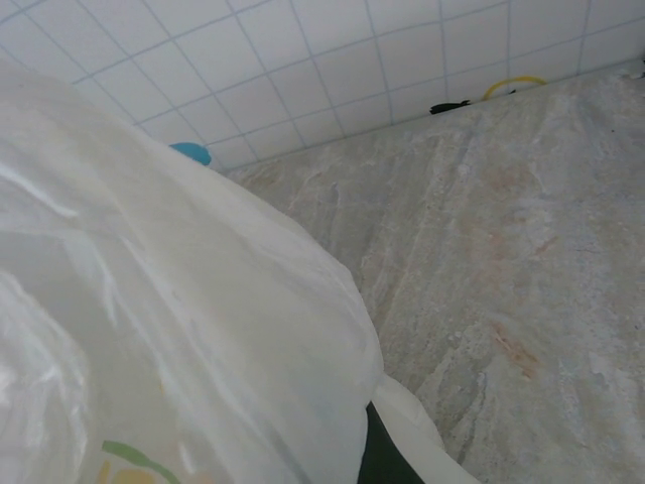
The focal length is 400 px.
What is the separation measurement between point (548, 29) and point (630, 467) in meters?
0.424

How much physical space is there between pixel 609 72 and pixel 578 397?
1.197 feet

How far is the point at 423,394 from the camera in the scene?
0.356 metres

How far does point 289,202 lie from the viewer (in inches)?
20.55

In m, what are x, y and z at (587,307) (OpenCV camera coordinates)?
(0.228, 0.056, 0.341)

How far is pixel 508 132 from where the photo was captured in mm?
452

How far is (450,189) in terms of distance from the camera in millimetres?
445

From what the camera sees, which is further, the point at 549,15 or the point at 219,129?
the point at 219,129

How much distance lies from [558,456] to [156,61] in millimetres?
558

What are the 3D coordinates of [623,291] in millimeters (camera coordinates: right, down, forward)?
(256, 43, 336)

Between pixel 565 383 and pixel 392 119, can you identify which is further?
pixel 392 119

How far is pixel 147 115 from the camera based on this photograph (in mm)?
530

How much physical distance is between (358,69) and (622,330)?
0.380 meters

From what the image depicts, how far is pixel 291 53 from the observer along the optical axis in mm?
454

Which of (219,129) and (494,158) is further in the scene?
(219,129)

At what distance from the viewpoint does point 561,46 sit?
0.447 metres

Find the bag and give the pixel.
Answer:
[171, 303]

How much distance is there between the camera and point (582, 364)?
0.323 m
